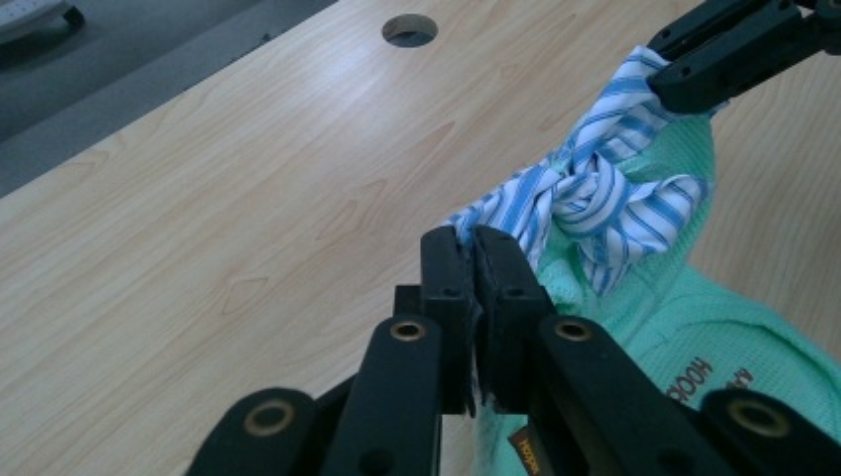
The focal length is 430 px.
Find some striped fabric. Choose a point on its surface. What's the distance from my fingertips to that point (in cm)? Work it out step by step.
Where the fingertips would meet: at (459, 245), depth ≈ 11.2 cm
Striped fabric: at (623, 219), depth ≈ 12.5 cm
Ahead = object depth - fingertip depth = 12.5 - 11.2 = 1.3 cm
Right of the fingertips ≈ 4.9 cm
Down from the fingertips ≈ -0.8 cm
Distance = sqrt(ahead^2 + right^2 + down^2) = sqrt(1.3^2 + 4.9^2 + (-0.8)^2) = 5.1 cm
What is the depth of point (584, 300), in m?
0.14
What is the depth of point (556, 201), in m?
0.12
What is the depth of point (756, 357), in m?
0.20
